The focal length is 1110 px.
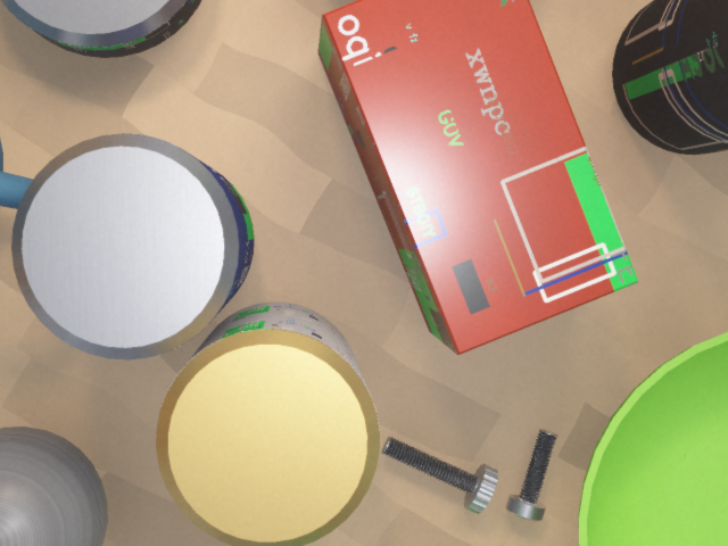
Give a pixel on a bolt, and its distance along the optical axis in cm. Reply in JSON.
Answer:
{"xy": [446, 472], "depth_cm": 43.5}

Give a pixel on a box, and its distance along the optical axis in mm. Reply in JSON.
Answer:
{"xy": [473, 163], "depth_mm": 361}

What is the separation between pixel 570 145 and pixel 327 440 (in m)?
0.126

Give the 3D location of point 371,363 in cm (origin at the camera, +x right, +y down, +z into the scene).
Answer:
(0.3, 3.6, 44.4)

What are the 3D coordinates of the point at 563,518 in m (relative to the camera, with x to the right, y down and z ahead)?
(0.081, 0.099, 0.452)

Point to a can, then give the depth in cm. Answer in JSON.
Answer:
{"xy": [269, 429], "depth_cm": 32.1}

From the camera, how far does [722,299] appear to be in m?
0.452

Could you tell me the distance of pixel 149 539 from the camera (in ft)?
1.451

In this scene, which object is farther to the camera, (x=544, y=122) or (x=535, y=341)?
(x=535, y=341)

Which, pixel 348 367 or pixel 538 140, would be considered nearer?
pixel 348 367

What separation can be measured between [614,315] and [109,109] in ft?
0.714

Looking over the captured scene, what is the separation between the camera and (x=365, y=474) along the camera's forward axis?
1.063ft

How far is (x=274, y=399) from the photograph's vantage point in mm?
320

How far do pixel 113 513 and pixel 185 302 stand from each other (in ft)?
0.523

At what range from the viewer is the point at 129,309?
12.46 inches

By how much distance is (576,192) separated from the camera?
36.3cm

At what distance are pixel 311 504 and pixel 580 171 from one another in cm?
13.8

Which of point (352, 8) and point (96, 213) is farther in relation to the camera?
point (352, 8)

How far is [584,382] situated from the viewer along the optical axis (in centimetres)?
45.0

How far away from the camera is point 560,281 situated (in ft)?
1.195
